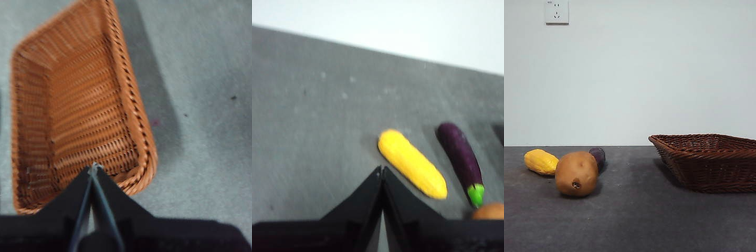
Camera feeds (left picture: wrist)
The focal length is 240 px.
Q: How far back from the lens is the basket seen at (80, 100)?
A: 354 mm
Q: Please report the left/right offset of the basket seen at (80, 100) from the gripper.
A: left: 22 mm
